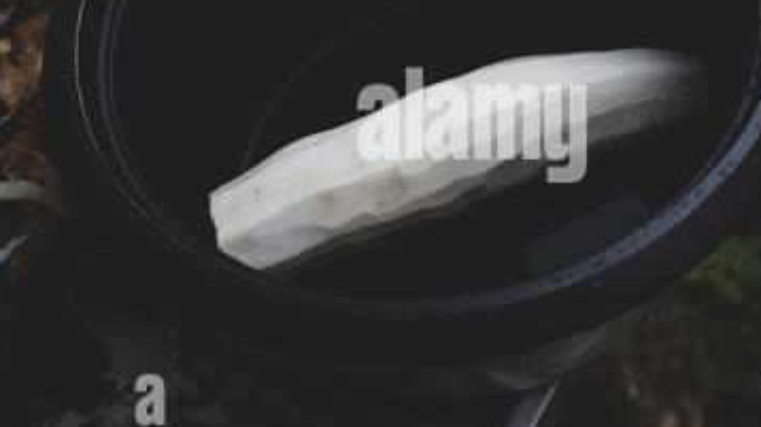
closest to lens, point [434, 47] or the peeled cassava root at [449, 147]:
the peeled cassava root at [449, 147]
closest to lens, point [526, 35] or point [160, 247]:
point [160, 247]
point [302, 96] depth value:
662 millimeters
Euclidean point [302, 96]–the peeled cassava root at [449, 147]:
140 millimeters
